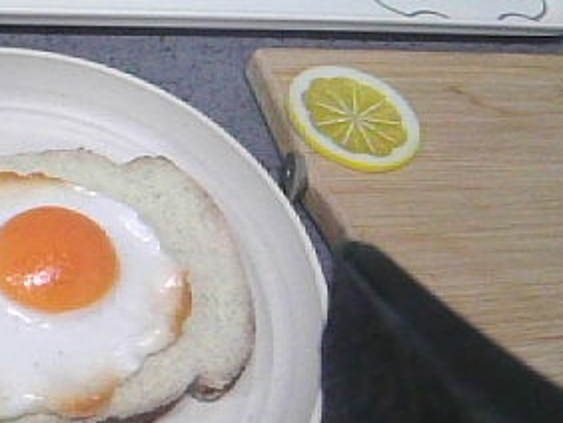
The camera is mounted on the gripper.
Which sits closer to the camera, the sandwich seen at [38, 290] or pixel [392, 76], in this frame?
the sandwich seen at [38, 290]
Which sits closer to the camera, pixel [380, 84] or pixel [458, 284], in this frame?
pixel [458, 284]
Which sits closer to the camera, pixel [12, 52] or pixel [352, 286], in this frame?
pixel [352, 286]
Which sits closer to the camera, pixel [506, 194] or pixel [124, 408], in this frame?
pixel [124, 408]
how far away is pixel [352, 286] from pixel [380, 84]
33.7 cm
